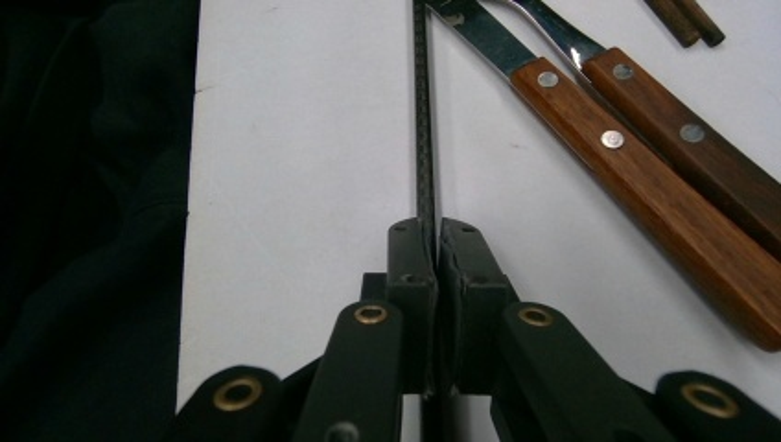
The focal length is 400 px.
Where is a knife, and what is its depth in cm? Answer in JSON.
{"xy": [734, 183], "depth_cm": 10.2}
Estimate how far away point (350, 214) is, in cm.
12.1
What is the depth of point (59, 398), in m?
0.171
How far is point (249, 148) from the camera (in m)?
0.135
